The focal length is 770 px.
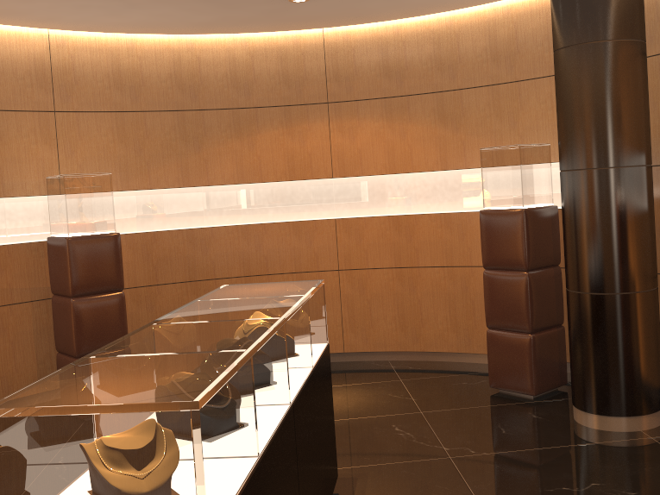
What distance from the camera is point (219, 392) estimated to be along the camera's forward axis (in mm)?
2210

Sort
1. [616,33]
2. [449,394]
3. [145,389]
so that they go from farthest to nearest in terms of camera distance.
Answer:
[449,394] → [616,33] → [145,389]

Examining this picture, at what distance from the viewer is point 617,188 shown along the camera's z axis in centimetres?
498

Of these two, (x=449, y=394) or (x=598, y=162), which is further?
(x=449, y=394)

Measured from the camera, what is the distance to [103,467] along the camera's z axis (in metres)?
2.06

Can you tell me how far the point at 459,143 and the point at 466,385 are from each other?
2.23 metres

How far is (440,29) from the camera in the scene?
279 inches

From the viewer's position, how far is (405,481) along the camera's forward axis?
4.56 m

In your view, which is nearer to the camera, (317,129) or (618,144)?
(618,144)

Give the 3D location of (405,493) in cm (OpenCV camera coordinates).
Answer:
(43, 139, 438)

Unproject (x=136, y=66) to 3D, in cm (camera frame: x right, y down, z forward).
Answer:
(-183, -171, 725)

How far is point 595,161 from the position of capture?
5004 mm

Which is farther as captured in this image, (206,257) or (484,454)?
(206,257)

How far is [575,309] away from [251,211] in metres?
3.51

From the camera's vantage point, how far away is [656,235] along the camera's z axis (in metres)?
5.81

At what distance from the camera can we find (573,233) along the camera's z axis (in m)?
5.19

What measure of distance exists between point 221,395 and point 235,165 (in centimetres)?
551

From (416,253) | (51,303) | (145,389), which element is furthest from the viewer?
(416,253)

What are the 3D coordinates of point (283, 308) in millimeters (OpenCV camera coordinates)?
(-210, 275, 3493)

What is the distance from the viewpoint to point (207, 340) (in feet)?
9.35

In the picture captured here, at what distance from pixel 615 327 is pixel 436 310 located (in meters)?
2.49

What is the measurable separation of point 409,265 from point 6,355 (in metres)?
3.70

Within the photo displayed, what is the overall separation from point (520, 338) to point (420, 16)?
3201 mm
